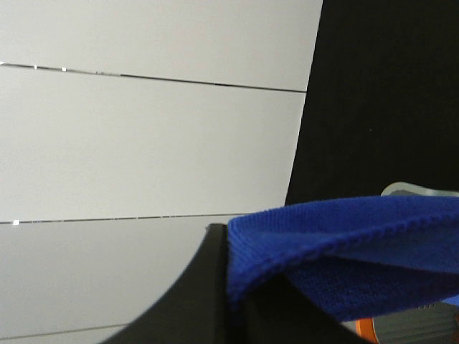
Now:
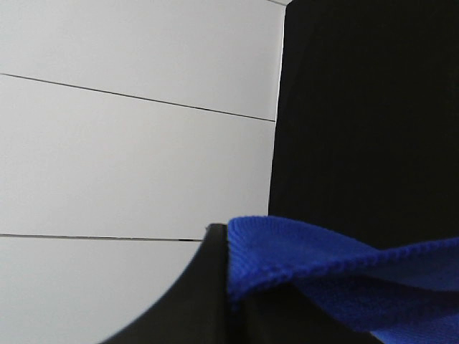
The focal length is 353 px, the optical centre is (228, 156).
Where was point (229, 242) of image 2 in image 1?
on the gripper
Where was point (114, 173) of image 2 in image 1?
[138, 0]
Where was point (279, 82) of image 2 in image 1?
out of view
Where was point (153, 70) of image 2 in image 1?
out of view
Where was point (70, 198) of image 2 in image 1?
[92, 29]
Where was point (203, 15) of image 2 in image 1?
out of view
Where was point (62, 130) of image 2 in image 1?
out of view
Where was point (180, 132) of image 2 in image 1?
out of view
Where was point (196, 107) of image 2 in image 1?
out of view
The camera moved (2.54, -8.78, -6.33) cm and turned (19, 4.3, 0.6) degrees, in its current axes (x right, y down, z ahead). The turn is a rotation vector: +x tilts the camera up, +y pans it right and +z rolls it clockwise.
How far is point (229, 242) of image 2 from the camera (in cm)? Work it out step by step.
Match in image 1: it moves with the camera, so can't triangulate
Estimated depth ≈ 10.1 cm
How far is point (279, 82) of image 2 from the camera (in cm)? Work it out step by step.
Match in image 1: out of view, so can't triangulate
Estimated depth ≈ 85.0 cm
